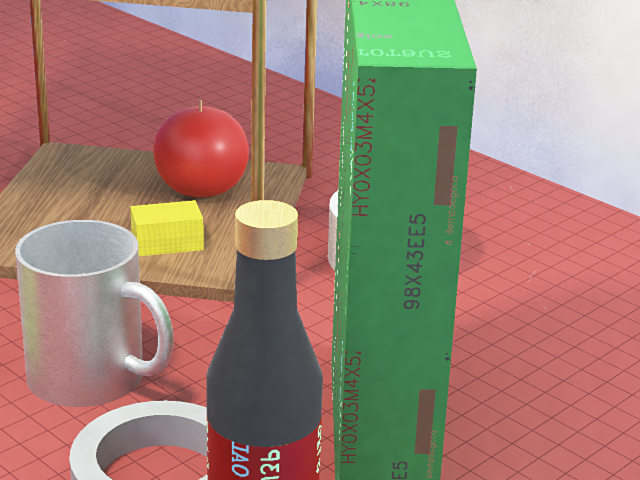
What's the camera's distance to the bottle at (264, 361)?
The bottle at (264, 361) sits about 661 mm away.
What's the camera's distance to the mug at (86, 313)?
The mug at (86, 313) sits about 866 mm away.
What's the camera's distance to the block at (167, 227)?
The block at (167, 227) sits about 1060 mm away.
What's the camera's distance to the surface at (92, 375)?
The surface at (92, 375) sits about 889 mm away.
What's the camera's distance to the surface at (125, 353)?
The surface at (125, 353) sits about 898 mm away.
